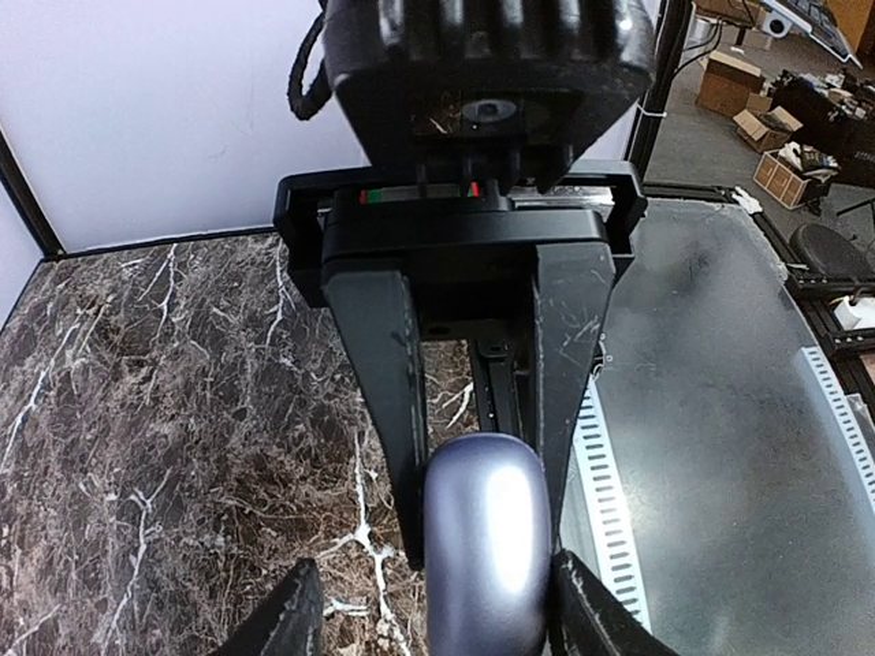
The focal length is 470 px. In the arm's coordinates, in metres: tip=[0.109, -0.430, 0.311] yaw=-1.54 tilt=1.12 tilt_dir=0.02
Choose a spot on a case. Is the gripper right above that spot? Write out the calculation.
Case: pixel (488, 548)
Where the gripper would land: (437, 577)
Offset right in the picture: about 0.009 m
Offset up in the picture: about 0.004 m
Picture right, in the arm's axes = (cos(yaw), sin(yaw)) = (cos(-1.54), sin(-1.54)) = (0.031, -1.000)
Picture up, in the arm's axes = (-sin(yaw), cos(yaw)) = (1.000, 0.031)
Move = offset right * picture right + offset up * picture up = 0.009 * (0.031, -1.000) + 0.004 * (1.000, 0.031) = (0.004, -0.009) m
Target = tip + move = (0.109, -0.430) + (0.004, -0.009) = (0.113, -0.439) m
Length of the move = sqrt(0.004^2 + (-0.009)^2) = 0.010 m
Lined up (within 0.02 m)? 0.010 < 0.02, so yes
